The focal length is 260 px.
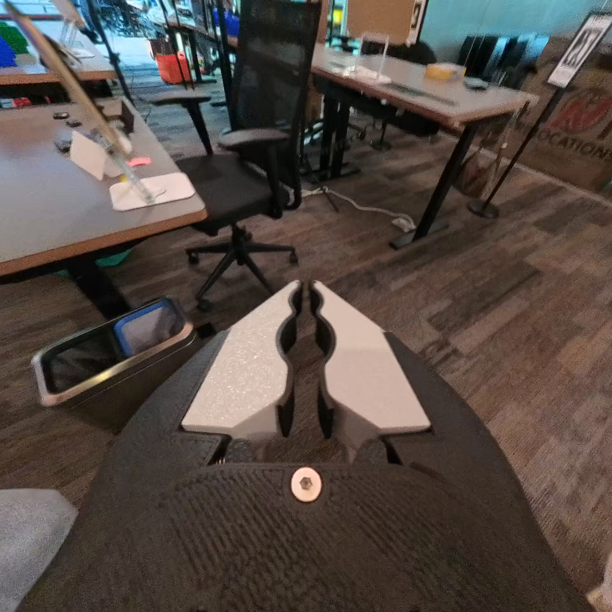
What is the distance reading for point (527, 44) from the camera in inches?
129.27

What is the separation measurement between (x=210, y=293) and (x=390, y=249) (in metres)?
1.211

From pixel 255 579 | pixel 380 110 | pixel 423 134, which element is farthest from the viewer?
pixel 380 110

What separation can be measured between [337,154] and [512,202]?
160.4cm

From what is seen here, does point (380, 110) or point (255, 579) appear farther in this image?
point (380, 110)

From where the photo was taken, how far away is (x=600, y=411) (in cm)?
114.3

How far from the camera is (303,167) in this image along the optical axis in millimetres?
2420

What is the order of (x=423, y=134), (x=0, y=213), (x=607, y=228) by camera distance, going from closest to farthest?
(x=0, y=213)
(x=423, y=134)
(x=607, y=228)

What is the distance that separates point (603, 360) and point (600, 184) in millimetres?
2193

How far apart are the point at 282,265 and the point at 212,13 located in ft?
9.878

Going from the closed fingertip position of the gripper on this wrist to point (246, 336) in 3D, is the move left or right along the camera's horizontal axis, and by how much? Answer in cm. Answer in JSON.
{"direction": "left", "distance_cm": 2.1}

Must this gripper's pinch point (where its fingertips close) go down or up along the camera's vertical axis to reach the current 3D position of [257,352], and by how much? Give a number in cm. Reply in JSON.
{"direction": "down", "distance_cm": 3.0}

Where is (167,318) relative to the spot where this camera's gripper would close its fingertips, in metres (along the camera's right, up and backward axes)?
(-0.520, -0.063, -0.808)

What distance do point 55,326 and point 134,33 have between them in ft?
19.452

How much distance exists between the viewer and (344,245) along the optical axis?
1.778 meters

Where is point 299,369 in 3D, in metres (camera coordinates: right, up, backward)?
(-0.032, -0.296, -1.189)

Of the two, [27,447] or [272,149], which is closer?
[272,149]

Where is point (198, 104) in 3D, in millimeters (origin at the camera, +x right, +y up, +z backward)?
(-461, 863, -1098)

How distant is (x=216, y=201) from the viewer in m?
1.007

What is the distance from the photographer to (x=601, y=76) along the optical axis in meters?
2.130

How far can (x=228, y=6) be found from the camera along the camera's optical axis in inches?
94.93

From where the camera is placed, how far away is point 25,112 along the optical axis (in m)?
1.141

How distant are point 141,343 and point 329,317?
1036 millimetres

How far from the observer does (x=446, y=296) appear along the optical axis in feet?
5.012

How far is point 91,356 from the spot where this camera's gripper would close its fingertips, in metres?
1.027

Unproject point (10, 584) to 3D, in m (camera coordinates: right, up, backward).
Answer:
(-0.202, -0.190, -0.176)

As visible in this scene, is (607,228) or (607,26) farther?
(607,228)
